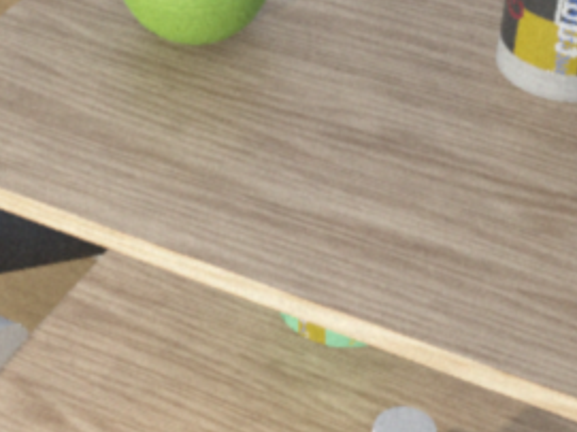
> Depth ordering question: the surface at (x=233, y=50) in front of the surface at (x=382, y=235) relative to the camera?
No.
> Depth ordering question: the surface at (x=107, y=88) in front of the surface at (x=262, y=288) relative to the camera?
No.
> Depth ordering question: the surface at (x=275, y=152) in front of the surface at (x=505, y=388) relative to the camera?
No.
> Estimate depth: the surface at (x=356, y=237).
0.569 meters.
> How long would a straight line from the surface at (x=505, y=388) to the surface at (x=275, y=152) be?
0.164 meters.
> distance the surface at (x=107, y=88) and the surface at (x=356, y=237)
0.156 meters.
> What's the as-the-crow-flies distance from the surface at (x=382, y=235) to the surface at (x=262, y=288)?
0.060 meters.
